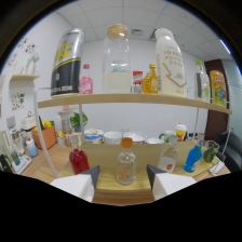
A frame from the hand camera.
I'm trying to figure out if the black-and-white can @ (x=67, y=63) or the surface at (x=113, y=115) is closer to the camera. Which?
The black-and-white can @ (x=67, y=63).
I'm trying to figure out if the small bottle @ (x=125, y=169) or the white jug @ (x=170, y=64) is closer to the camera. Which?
The white jug.
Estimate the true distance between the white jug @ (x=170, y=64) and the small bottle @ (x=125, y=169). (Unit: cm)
About 19 cm.
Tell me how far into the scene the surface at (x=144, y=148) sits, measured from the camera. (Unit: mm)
About 305 mm.
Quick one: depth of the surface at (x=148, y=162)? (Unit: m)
About 0.23 m.
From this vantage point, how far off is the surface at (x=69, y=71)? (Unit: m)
About 0.11 m.
